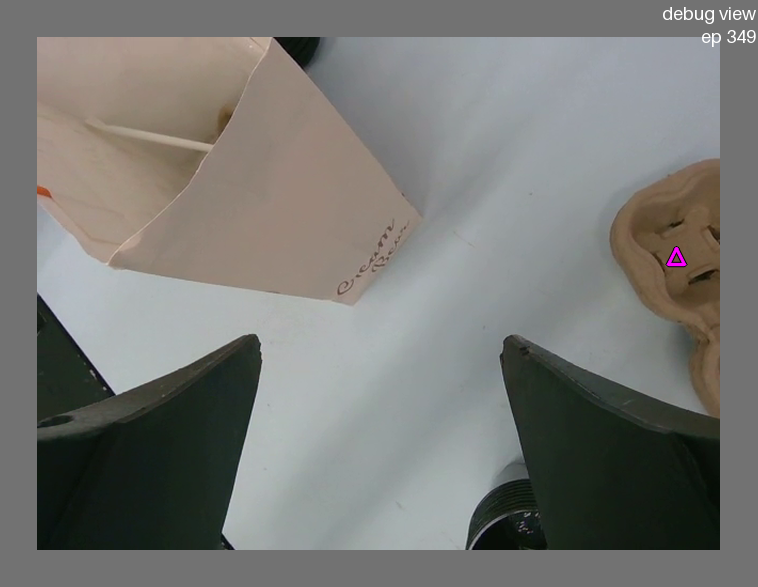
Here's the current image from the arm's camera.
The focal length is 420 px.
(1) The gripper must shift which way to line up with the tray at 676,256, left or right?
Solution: right
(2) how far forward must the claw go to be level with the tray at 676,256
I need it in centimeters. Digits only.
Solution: 14.5
